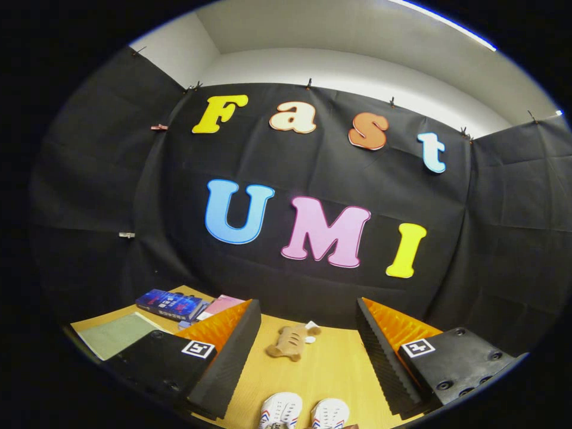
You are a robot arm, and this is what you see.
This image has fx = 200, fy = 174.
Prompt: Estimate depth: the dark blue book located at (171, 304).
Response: 60.7cm

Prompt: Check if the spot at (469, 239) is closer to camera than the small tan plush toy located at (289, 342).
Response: no

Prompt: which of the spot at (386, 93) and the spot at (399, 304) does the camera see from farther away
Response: the spot at (386, 93)

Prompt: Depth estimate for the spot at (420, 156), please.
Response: 82.6cm

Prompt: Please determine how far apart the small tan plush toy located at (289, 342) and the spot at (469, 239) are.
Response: 105.2cm

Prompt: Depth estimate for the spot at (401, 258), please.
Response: 79.7cm

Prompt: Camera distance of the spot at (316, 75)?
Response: 100.1cm

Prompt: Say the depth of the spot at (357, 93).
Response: 94.3cm

